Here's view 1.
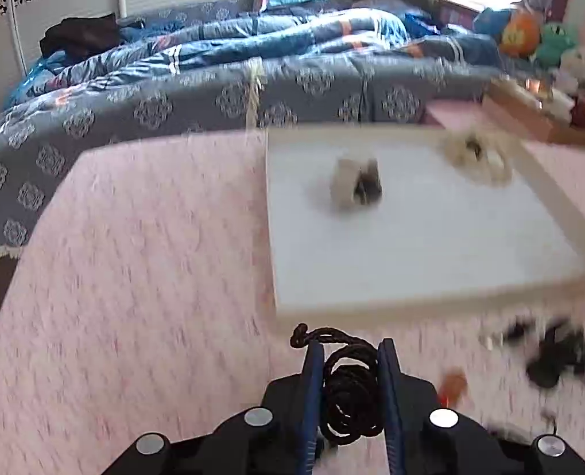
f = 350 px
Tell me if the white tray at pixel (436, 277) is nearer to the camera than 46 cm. Yes.
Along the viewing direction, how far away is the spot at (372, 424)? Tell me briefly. Somewhere near 10.3 cm.
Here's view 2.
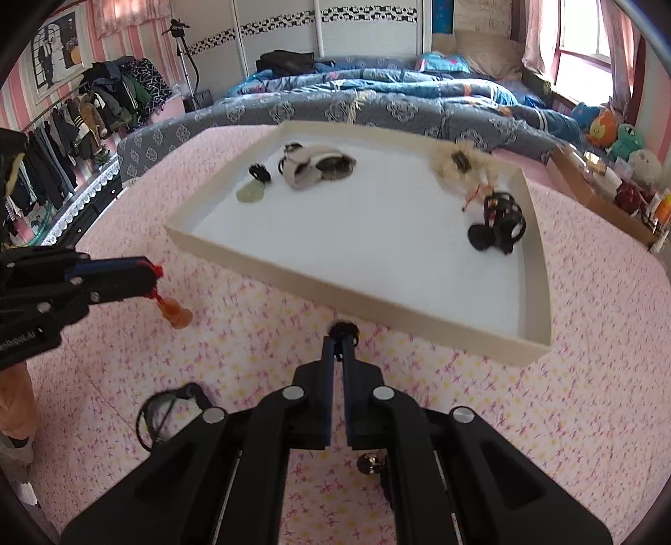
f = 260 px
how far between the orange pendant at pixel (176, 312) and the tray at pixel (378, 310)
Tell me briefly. Estimated: 13.3 cm.
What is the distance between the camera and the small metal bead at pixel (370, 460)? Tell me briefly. The camera is 11.0 cm from the small metal bead at pixel (370, 460).
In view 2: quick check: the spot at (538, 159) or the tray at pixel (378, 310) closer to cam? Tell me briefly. The tray at pixel (378, 310) is nearer the lens.
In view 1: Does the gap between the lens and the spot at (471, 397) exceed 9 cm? Yes.
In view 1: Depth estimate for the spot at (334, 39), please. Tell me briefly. 121.2 cm from the camera.
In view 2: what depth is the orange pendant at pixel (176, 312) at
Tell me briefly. I'd say 14.9 cm.
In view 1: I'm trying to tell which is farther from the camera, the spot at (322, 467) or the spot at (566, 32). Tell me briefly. I think the spot at (566, 32).
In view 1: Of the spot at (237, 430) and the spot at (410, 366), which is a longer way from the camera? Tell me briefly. The spot at (410, 366) is the farther one.
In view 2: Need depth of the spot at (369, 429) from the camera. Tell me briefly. Approximately 6.8 cm.
